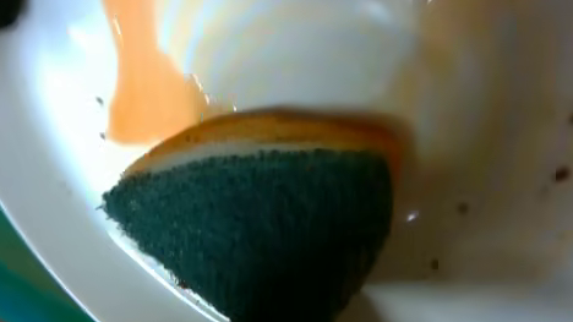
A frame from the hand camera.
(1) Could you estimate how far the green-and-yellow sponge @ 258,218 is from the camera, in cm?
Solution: 6.9 centimetres
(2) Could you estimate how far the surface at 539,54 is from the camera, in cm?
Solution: 6.9 centimetres
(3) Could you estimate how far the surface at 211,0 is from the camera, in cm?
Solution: 8.4 centimetres
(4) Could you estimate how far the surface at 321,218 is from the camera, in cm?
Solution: 7.1 centimetres
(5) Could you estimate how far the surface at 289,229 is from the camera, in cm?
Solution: 7.0 centimetres
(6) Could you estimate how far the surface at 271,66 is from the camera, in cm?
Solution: 8.6 centimetres
